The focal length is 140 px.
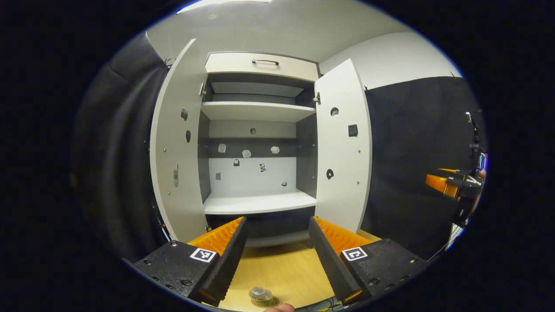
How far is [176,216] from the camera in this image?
209 millimetres

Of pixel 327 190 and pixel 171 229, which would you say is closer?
pixel 171 229

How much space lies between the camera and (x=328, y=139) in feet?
1.532

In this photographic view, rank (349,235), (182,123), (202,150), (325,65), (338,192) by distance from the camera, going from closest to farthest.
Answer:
(349,235) < (182,123) < (338,192) < (202,150) < (325,65)

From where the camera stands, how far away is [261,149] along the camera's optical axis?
0.738m

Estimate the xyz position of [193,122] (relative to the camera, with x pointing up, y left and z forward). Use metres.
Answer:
(0.119, 0.258, 0.363)

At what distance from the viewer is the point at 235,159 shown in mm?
698

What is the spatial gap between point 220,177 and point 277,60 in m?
0.696

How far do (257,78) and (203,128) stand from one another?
1.120 ft

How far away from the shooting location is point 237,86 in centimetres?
59.1

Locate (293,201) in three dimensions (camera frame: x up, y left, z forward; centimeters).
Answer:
(-22.1, -6.7, 56.3)

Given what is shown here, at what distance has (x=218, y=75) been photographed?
1.447 ft

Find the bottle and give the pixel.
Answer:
(260, 296)

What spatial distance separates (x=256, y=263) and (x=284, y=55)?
1.068m

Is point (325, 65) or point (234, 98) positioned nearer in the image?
point (234, 98)

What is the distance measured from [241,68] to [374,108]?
3.533ft

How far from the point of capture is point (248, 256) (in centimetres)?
48.9

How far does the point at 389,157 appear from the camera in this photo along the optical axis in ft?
2.585
